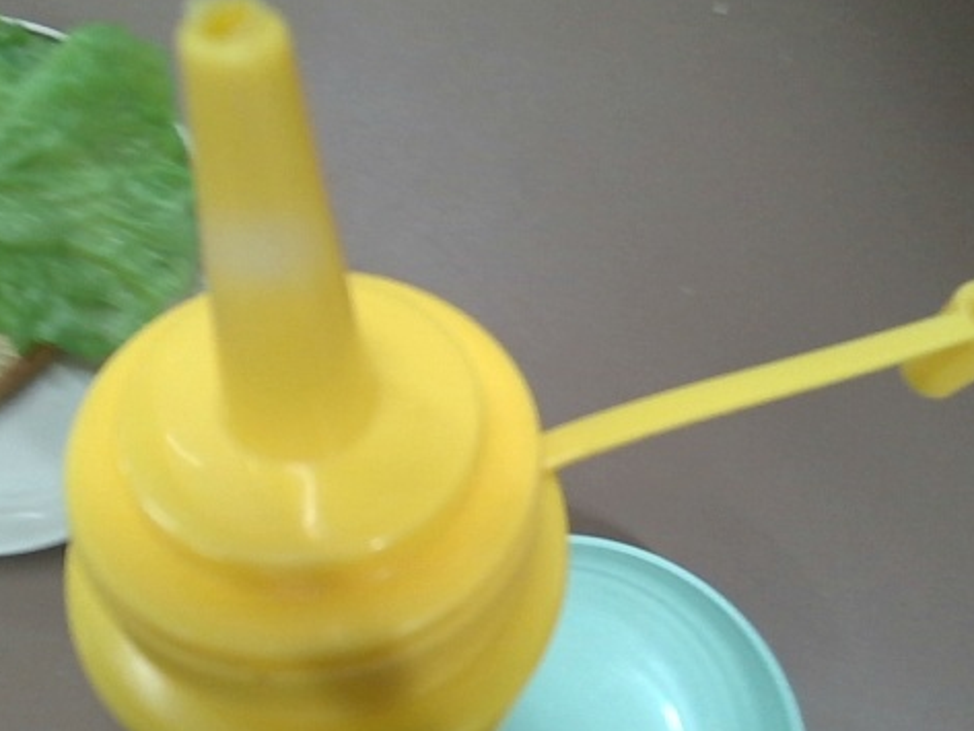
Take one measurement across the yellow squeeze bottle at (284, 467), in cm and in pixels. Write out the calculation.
Physical size: about 4.8 cm
Endpoints: (82, 413), (565, 542)
Apparent size = sqrt((565 - 82)^2 + (542 - 413)^2) = 500 px
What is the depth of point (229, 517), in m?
0.062
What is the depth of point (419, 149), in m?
0.321
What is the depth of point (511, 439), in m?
0.072
